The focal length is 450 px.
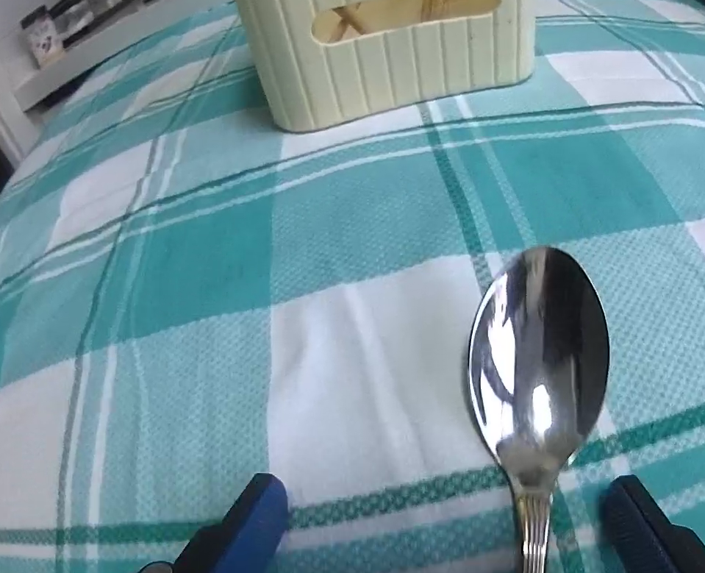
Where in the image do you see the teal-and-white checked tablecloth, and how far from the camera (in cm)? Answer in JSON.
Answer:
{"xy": [152, 328], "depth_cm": 17.4}

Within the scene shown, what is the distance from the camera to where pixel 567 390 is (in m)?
0.111

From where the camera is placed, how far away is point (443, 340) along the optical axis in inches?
5.40

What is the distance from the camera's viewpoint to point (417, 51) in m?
0.212

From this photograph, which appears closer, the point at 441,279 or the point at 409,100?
the point at 441,279

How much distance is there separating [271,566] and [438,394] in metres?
0.069

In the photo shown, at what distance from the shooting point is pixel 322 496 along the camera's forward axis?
0.115 m

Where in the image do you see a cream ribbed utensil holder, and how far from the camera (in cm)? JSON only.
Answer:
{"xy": [387, 19], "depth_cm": 19.7}

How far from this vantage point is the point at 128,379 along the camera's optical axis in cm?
16.1

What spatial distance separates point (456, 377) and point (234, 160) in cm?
17.6

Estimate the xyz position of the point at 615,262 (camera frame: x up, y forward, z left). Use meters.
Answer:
(0.011, 0.141, -0.092)

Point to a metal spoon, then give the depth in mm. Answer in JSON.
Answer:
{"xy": [538, 357], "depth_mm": 117}

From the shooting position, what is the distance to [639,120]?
195 millimetres

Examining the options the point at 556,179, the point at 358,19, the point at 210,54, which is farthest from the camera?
the point at 210,54

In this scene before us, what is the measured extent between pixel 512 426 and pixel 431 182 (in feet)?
0.368

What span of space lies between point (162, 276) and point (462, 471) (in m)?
0.151

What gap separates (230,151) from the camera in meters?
0.248

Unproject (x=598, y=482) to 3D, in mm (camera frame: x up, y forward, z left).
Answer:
(-50, 98, -63)

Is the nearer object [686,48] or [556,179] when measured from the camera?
[556,179]

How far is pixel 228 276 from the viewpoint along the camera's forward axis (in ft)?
0.591
